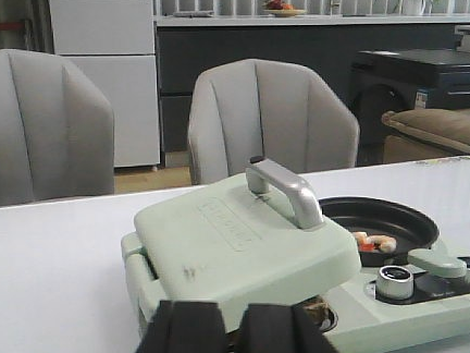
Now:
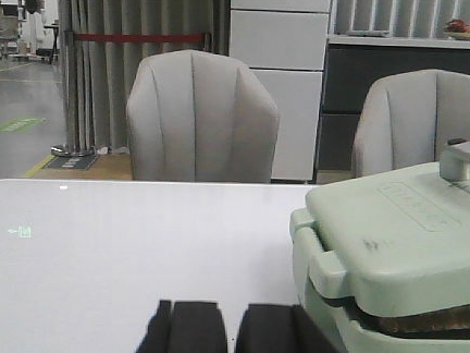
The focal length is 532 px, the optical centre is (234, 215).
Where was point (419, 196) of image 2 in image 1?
[231, 213]
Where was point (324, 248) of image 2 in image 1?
[153, 275]
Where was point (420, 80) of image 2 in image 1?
[240, 70]
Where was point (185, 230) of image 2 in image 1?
[19, 263]
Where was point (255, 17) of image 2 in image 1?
[76, 3]
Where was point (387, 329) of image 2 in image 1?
hidden
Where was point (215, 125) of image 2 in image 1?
[47, 127]
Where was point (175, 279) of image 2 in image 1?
[12, 322]
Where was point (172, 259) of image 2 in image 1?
[7, 300]
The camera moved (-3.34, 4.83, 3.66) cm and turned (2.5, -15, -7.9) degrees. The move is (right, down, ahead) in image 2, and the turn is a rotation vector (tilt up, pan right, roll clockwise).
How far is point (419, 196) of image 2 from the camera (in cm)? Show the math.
Match in image 1: (231, 213)
Lens distortion: small
With the camera's turn undone = (231, 213) rotated by (-2.5, 15, 7.9) degrees = (372, 246)
Parallax in y = 246 − 196 = 50 px
Pixels from centre = 246 − 215 = 31 px
Depth = (focal length × move down − pixels from centre × move ahead) ÷ parallax = (532 × 4.83 − 31 × 3.66) ÷ 50 = (2569.56 − 113.46) ÷ 50 = 2456.1 ÷ 50 = 49.1 cm
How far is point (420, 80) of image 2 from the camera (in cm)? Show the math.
Match in image 1: (240, 70)
Lens distortion: small
With the camera's turn undone = (240, 70) rotated by (-2.5, 15, 7.9) degrees = (401, 101)
Parallax in y = 101 − 80 = 21 px
Pixels from centre = 101 − 215 = -114 px
Depth = (focal length × move down − pixels from centre × move ahead) ÷ parallax = (532 × 4.83 − (-114) × 3.66) ÷ 21 = (2569.56 − (-417.24)) ÷ 21 = 2986.8 ÷ 21 = 142.2 cm
